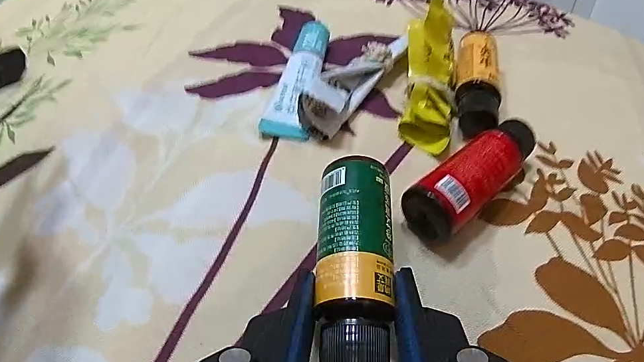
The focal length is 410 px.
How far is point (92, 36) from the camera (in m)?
0.26
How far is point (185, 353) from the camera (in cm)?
12.1
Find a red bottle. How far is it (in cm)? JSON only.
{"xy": [452, 193], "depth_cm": 14.0}
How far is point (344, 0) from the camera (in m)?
0.29
